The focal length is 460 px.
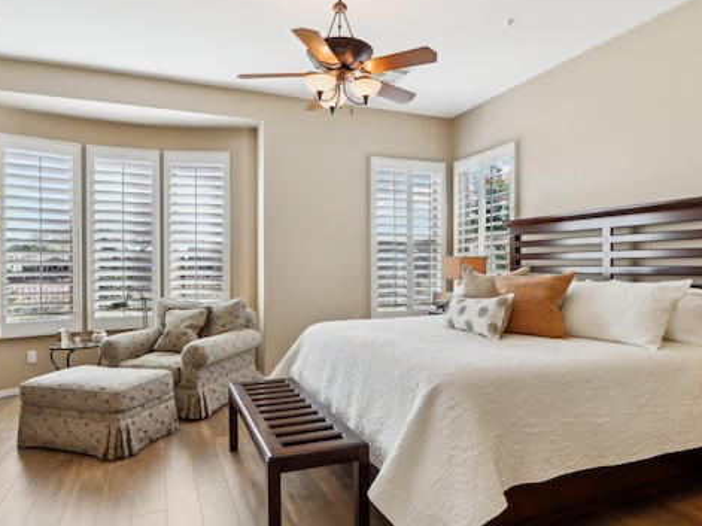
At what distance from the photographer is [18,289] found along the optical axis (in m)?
4.25

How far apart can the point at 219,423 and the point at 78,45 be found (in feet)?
10.5

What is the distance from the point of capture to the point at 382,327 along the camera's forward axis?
3083mm

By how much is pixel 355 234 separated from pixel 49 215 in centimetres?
303

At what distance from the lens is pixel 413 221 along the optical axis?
536 cm

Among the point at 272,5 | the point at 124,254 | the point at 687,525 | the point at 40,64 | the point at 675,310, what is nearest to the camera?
the point at 687,525

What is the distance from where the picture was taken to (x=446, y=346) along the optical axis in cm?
244

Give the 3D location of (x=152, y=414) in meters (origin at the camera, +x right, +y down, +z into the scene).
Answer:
(-1.38, 1.05, 3.19)

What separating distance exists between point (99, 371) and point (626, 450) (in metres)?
3.27

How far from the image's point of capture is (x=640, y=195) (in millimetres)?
3444

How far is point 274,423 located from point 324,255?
2.81m

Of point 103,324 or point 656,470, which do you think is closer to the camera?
point 656,470

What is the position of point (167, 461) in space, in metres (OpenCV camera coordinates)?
(-1.16, 1.25, 2.90)

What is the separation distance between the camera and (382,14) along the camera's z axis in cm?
322

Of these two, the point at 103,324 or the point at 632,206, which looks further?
the point at 103,324

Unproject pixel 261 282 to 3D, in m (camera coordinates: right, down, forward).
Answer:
(-0.94, 0.20, 4.79)

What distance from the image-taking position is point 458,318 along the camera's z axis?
299 centimetres

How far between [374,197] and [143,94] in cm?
251

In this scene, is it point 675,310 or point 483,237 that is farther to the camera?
point 483,237

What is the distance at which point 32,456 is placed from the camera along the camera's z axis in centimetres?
295

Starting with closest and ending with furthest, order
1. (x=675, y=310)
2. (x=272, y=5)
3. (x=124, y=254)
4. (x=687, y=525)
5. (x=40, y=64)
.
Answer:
(x=687, y=525), (x=675, y=310), (x=272, y=5), (x=40, y=64), (x=124, y=254)

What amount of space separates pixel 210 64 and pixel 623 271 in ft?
12.3

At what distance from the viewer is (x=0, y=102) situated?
162 inches
